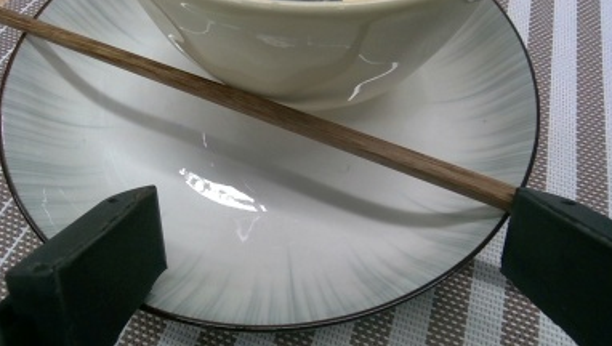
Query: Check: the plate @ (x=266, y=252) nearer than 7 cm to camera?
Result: No.
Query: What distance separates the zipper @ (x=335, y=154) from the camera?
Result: This photo doesn't show any zipper.
